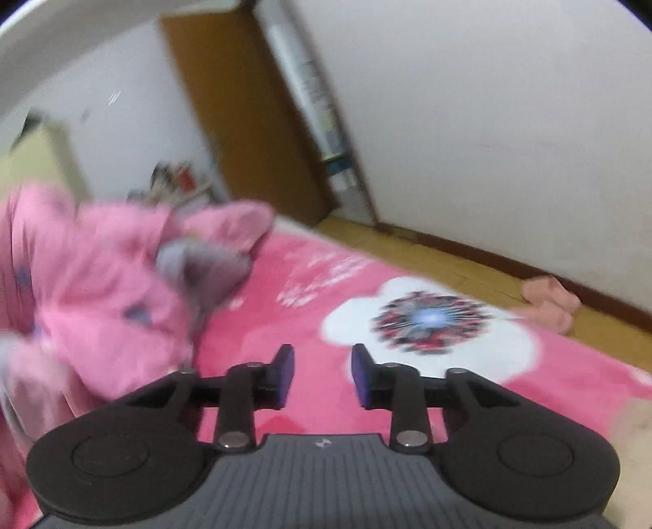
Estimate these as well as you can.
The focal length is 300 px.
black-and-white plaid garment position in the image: not in view
distance from camera to the surface at (x=92, y=224): 43.2 centimeters
the rumpled pink quilt near (x=94, y=293) vs the surface at (x=104, y=132) farther: the surface at (x=104, y=132)
white wall visible: Y
the surface at (x=474, y=114)/the surface at (x=351, y=348) closer to camera: the surface at (x=351, y=348)
the brown wooden door observed depth: 187.2 centimeters
